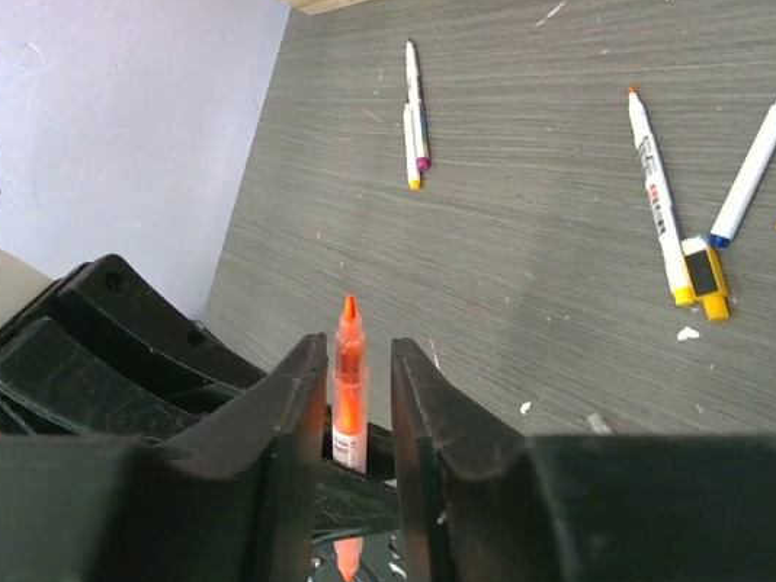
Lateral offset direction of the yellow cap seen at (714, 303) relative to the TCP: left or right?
Right.
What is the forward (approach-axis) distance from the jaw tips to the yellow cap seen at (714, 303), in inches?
3.4 in.
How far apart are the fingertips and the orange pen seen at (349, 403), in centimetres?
1.6 cm.
